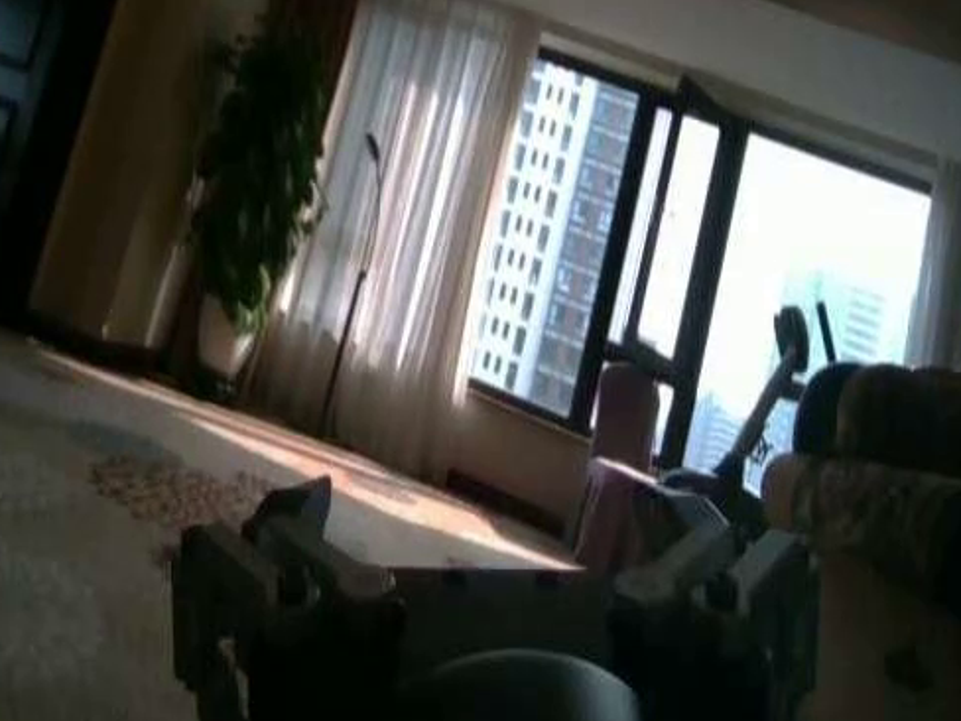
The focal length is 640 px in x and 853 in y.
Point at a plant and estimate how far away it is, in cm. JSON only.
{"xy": [260, 148], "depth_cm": 330.5}
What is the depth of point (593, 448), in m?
3.730
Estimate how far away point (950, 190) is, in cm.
379.5
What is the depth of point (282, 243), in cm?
339.2
